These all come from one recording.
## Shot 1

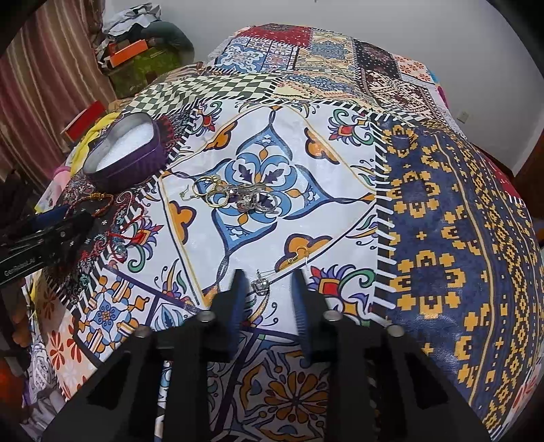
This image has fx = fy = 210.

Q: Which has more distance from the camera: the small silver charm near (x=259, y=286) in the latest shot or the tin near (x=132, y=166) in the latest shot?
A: The tin is more distant.
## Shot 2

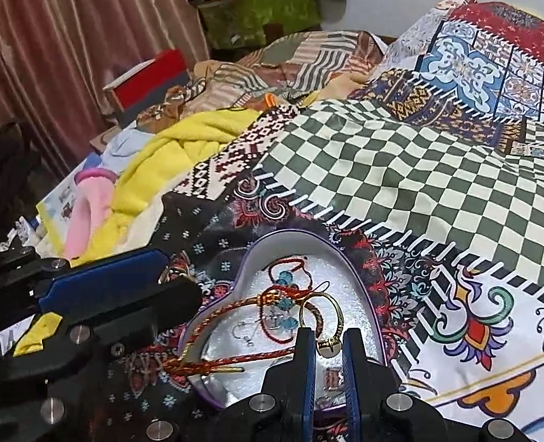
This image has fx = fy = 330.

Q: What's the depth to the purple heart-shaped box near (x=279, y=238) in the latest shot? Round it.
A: Around 18 centimeters.
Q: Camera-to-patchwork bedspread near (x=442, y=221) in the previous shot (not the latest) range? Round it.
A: The depth is 10 centimeters.
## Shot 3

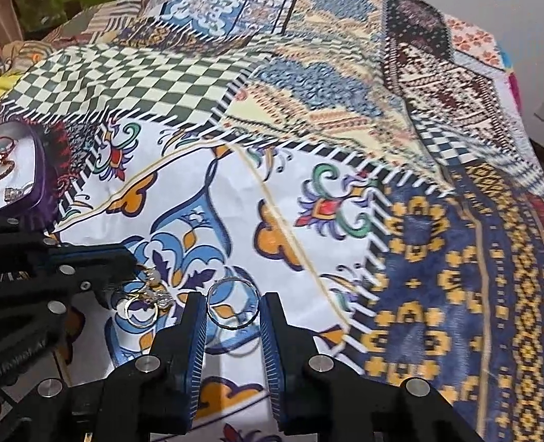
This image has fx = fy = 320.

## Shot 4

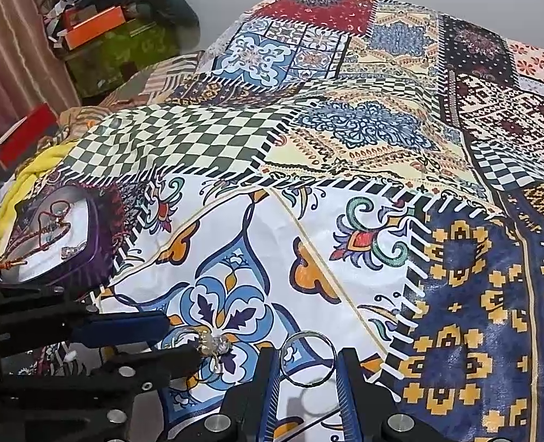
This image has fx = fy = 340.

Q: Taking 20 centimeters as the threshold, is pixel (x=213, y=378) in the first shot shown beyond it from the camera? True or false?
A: False.
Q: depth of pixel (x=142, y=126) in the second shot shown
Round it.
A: Somewhere near 74 centimeters.
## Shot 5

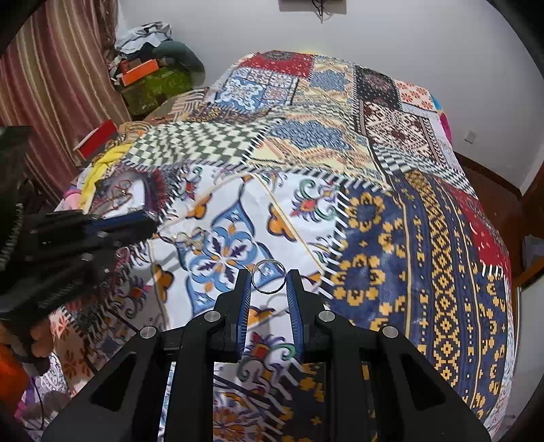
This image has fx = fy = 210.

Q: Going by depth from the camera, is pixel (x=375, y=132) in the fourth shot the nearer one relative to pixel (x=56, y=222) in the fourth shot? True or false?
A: False.
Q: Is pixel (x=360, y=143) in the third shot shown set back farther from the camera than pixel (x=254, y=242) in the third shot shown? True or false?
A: True.
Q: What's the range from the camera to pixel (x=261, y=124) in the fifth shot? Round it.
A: 30 centimeters or so.
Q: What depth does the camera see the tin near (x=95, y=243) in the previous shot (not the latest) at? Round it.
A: 21 centimeters, roughly.
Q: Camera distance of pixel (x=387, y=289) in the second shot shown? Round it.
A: 18 centimeters.
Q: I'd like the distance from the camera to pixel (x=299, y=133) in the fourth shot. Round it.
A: Depth: 26 centimeters.
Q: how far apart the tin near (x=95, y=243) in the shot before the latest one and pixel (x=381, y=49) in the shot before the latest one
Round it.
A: Straight line: 55 centimeters.
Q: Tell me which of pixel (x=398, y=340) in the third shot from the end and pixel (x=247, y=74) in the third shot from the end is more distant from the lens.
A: The farther one is pixel (x=247, y=74) in the third shot from the end.
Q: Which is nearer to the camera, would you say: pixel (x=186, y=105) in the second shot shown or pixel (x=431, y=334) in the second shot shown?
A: Pixel (x=431, y=334) in the second shot shown.
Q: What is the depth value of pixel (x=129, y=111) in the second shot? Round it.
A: Roughly 98 centimeters.
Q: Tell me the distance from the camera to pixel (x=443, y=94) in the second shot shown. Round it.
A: Its depth is about 38 centimeters.
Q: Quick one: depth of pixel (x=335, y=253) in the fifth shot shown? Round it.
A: It's about 17 centimeters away.
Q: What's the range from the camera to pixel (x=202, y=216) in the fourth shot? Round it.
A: Maybe 21 centimeters.
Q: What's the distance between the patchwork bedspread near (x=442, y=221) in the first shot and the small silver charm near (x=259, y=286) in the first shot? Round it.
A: roughly 12 centimeters
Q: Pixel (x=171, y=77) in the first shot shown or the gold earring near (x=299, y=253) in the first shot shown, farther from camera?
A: Pixel (x=171, y=77) in the first shot shown is more distant.
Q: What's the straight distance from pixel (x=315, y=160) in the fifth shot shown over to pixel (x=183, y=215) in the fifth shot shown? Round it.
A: Looks like 16 centimeters.
